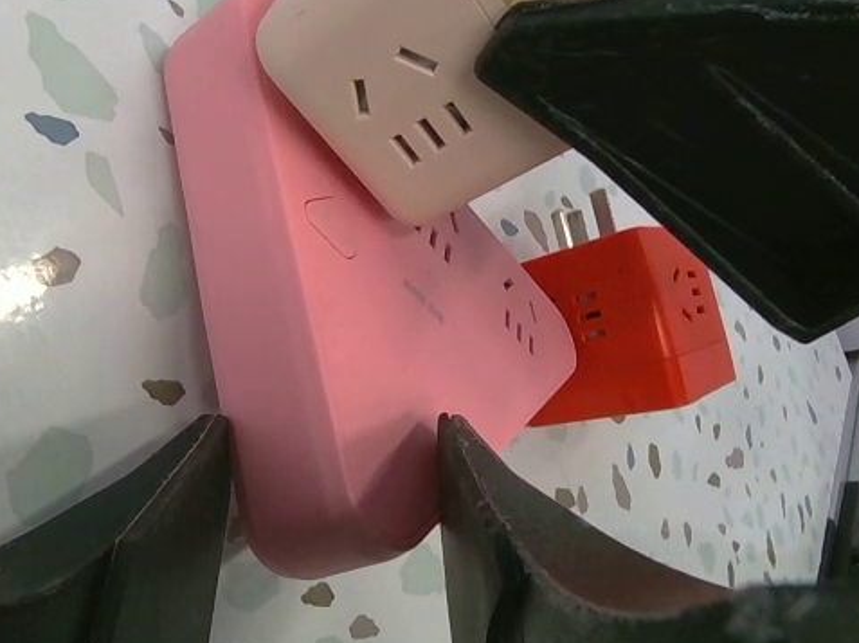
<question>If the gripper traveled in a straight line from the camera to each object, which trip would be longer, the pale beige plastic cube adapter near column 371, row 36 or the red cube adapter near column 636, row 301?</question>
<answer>The red cube adapter</answer>
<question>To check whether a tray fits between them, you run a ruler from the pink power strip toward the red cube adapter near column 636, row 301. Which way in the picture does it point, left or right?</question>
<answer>Right</answer>
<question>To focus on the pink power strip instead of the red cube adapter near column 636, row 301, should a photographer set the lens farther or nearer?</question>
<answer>Nearer</answer>
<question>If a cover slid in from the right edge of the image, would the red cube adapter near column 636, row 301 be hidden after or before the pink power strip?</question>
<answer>Before</answer>
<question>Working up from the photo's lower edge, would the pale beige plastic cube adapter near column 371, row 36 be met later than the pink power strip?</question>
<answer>Yes</answer>
